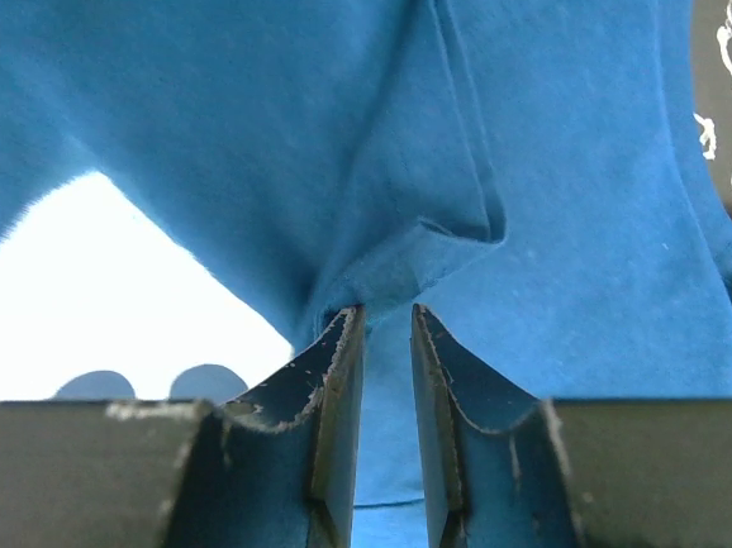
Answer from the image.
Input: What about the blue cloth at pixel (x=418, y=253), within 1 centimetre of the jaw tips? Return a boolean.
Output: false
